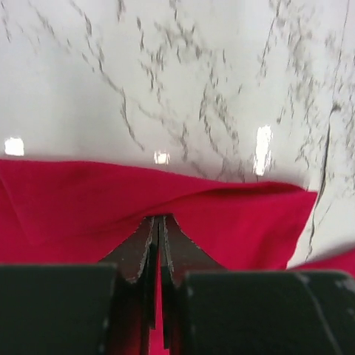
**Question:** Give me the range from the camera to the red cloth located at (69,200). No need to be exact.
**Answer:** roughly 133 mm

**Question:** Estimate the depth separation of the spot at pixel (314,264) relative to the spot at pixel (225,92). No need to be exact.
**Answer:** roughly 54 mm

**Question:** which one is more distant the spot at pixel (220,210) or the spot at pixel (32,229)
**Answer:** the spot at pixel (220,210)

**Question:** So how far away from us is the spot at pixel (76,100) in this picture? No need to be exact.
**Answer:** roughly 126 mm

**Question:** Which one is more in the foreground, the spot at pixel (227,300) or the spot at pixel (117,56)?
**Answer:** the spot at pixel (227,300)

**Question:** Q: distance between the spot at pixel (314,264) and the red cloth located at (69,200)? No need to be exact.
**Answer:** roughly 165 mm

